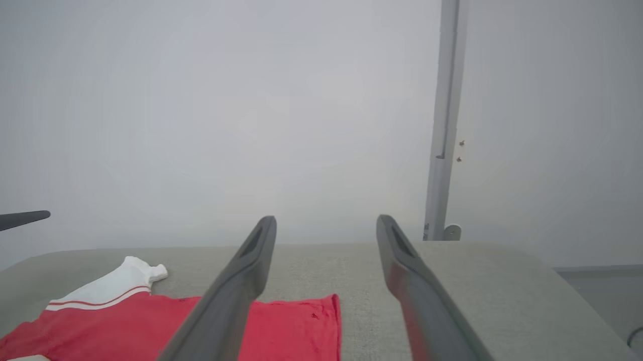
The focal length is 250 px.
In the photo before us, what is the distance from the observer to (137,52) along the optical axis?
497 mm

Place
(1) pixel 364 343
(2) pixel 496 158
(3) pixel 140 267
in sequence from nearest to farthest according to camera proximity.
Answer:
(1) pixel 364 343, (3) pixel 140 267, (2) pixel 496 158

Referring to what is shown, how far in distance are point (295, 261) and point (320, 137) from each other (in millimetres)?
280

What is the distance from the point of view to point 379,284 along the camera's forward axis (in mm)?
348

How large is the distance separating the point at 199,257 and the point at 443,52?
0.627m

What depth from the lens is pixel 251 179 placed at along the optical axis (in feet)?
1.995

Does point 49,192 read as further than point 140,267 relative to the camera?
Yes

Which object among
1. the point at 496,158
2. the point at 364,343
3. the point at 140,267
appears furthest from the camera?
the point at 496,158

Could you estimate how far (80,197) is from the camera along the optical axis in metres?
0.645

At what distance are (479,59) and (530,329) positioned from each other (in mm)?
513

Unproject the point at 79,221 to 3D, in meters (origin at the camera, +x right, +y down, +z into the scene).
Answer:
(-0.688, 0.123, 0.675)

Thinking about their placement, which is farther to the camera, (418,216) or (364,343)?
(418,216)

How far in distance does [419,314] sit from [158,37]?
2.083 ft

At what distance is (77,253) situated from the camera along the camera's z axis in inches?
20.63

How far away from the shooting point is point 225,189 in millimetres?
620

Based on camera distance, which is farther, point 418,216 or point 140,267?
point 418,216

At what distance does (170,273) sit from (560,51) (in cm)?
89.5

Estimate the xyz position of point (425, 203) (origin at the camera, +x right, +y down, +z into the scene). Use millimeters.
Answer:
(257, 62, 609)

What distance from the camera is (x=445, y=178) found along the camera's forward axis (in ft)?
2.038

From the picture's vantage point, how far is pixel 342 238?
0.658 meters

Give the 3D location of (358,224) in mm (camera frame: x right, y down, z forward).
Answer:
(97, 120, 640)

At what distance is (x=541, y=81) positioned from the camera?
21.09 inches

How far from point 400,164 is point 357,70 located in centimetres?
22.9
